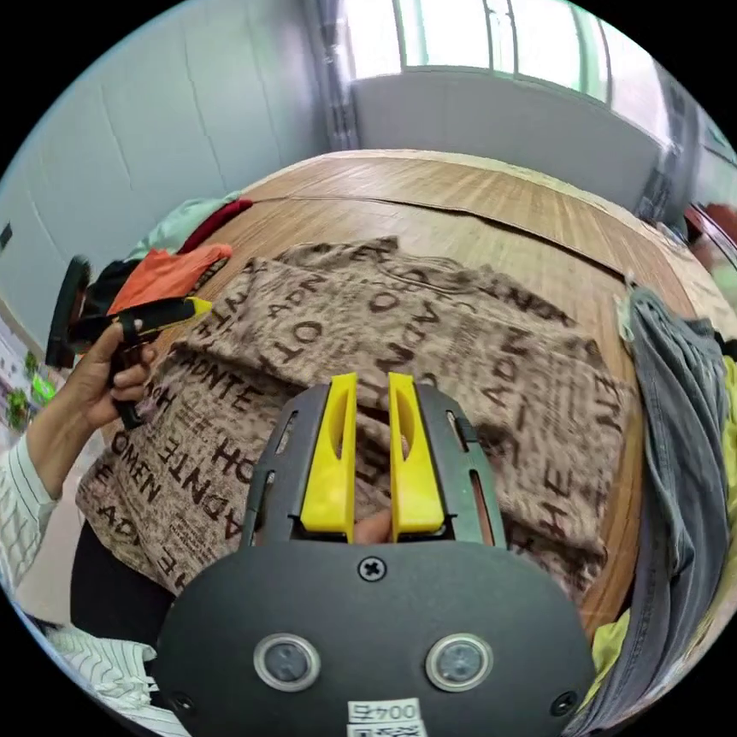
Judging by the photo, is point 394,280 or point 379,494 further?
point 394,280

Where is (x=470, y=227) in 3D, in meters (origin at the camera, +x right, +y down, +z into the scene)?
(0.184, -0.263, 0.376)

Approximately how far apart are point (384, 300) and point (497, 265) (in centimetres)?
19.8

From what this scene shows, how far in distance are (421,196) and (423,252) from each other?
275mm

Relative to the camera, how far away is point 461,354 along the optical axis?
8.32 inches

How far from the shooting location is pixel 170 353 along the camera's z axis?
27.3 cm

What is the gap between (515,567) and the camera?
3.7 centimetres

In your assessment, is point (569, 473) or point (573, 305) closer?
point (569, 473)

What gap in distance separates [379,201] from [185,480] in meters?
0.611

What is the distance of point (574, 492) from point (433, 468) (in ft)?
0.545

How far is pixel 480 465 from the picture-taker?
69mm

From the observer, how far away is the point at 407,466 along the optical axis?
7.1 cm

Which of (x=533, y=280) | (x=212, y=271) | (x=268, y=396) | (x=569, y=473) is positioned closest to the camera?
(x=569, y=473)

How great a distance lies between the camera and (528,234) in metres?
0.361

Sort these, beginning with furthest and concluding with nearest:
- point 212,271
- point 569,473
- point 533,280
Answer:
point 212,271 > point 533,280 > point 569,473

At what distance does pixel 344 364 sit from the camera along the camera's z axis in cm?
21.7

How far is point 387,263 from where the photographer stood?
0.318m

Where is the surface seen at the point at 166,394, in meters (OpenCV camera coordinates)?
(-0.267, 0.028, 0.248)

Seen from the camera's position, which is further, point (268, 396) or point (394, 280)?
point (394, 280)

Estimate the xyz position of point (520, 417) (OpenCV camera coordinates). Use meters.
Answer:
(0.130, 0.040, 0.176)

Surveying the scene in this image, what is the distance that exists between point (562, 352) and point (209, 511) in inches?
15.40

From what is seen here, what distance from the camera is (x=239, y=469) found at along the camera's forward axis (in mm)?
189

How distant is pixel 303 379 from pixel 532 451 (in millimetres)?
209
